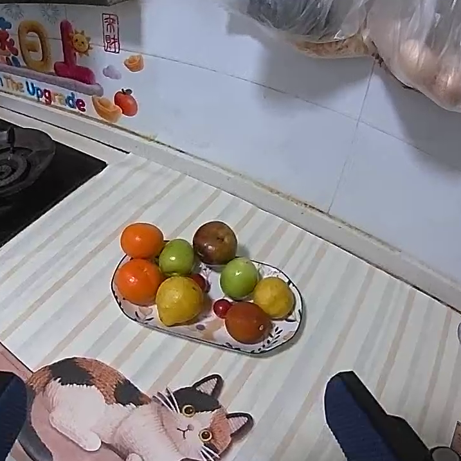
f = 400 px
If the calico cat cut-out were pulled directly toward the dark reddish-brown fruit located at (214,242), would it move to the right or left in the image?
right
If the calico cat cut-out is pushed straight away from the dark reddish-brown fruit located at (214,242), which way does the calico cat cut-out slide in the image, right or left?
left
